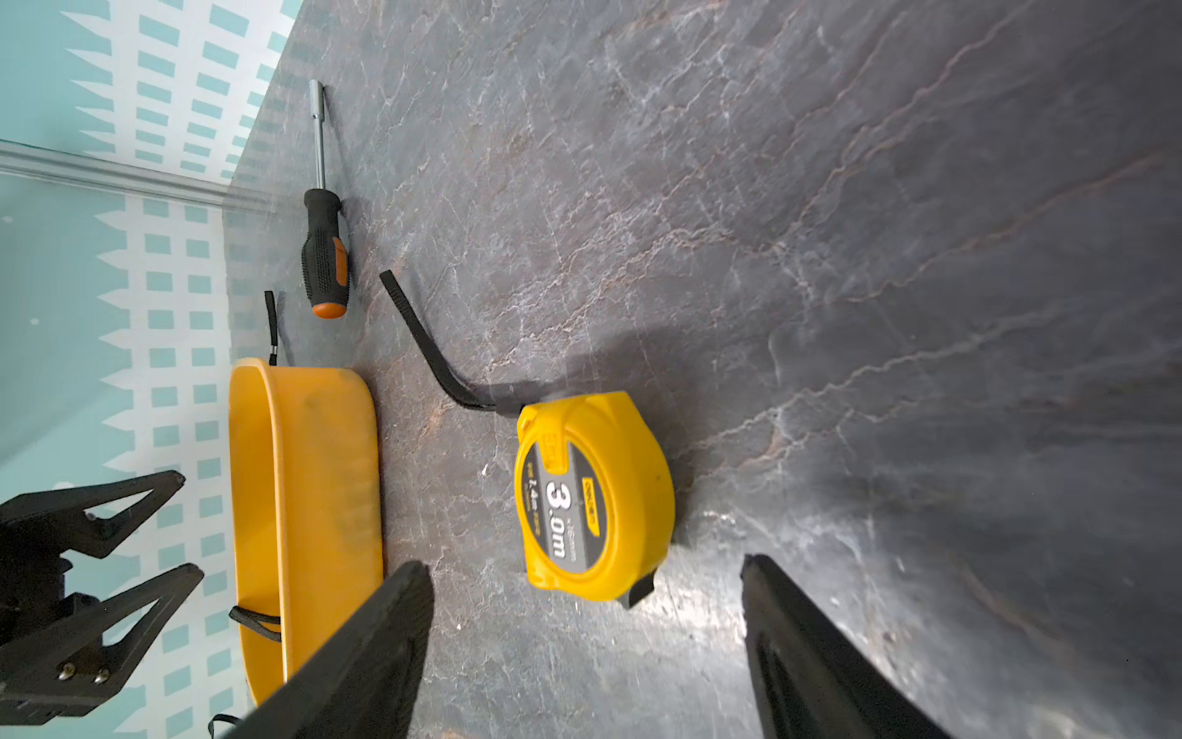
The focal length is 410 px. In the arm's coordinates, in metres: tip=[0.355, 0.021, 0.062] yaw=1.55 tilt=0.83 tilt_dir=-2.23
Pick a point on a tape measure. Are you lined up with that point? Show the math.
Tape measure: at (596, 499)
Spot straight below the gripper: (659, 546)
Gap right in the image ~ -0.016 m
Gap up in the image ~ 0.011 m
Image right, in the arm's axes = (cos(yaw), sin(yaw)) = (cos(1.55), sin(1.55)) = (0.021, 1.000)
Image up, in the arm's axes = (-sin(yaw), cos(yaw)) = (-1.000, 0.021)
Move = gap right * image right + gap up * image up = -0.016 * (0.021, 1.000) + 0.011 * (-1.000, 0.021) = (-0.011, -0.016) m
Goal = tip + move = (0.355, 0.021) + (-0.011, -0.016) = (0.344, 0.005) m
Distance to move = sqrt((-0.011)**2 + (-0.016)**2) = 0.019 m
Lined up (within 0.02 m)? 0.019 < 0.02, so yes
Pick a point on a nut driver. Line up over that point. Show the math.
Nut driver: at (325, 255)
Spot straight below the gripper: (659, 546)
Gap right in the image ~ -0.292 m
Gap up in the image ~ 0.120 m
Image right, in the arm's axes = (cos(yaw), sin(yaw)) = (cos(1.55), sin(1.55)) = (0.021, 1.000)
Image up, in the arm's axes = (-sin(yaw), cos(yaw)) = (-1.000, 0.021)
Move = gap right * image right + gap up * image up = -0.292 * (0.021, 1.000) + 0.120 * (-1.000, 0.021) = (-0.126, -0.289) m
Goal = tip + move = (0.355, 0.021) + (-0.126, -0.289) = (0.229, -0.268) m
Distance to move = sqrt((-0.126)**2 + (-0.289)**2) = 0.315 m
Lined up before the move (within 0.02 m)? 0.315 >= 0.02, so no
